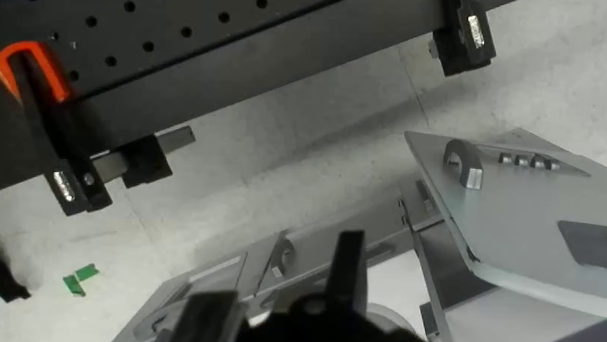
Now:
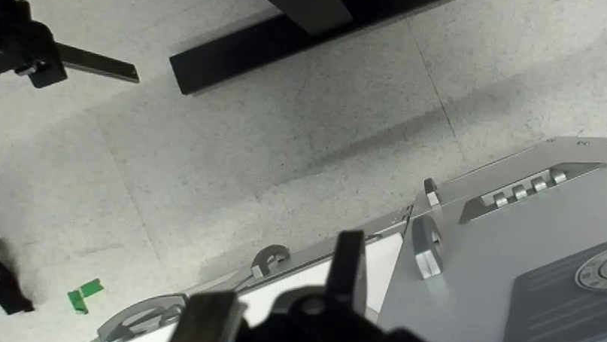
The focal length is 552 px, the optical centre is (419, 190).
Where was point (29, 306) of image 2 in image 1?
[25, 293]
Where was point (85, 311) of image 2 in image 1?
[82, 294]
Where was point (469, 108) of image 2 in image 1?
[441, 98]
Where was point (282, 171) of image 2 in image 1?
[268, 158]
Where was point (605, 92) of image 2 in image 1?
[559, 83]
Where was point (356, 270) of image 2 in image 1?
on the gripper
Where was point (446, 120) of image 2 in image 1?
[420, 109]
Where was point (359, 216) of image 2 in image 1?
[343, 197]
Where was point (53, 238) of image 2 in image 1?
[43, 228]
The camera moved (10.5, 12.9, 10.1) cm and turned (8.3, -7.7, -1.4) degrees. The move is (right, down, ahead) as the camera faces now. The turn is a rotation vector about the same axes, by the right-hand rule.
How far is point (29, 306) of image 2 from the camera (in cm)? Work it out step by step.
Match in image 1: (25, 293)
Lens distortion: small
Without the rotation = (25, 293) rotated by (-8.3, 7.7, 1.4) degrees = (113, 358)
Parallax in x = 113 - 29 = 84 px
Pixels from centre = 113 - 419 = -306 px
Depth = (focal length · move right - pixels from centre · move ahead) / parallax = (552 · 10.5 - (-306) · 10.1) / 84 = (5796 - (-3090.6)) / 84 = 8886.6 / 84 = 105.8 cm
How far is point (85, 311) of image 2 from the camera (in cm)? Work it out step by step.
Match in image 1: (82, 294)
Lens distortion: small
Without the rotation = (82, 294) rotated by (-8.3, 7.7, 1.4) degrees = (164, 362)
Parallax in x = 164 - 85 = 79 px
Pixels from centre = 164 - 419 = -255 px
Depth = (focal length · move right - pixels from centre · move ahead) / parallax = (552 · 10.5 - (-255) · 10.1) / 79 = (5796 - (-2575.5)) / 79 = 8371.5 / 79 = 106.0 cm
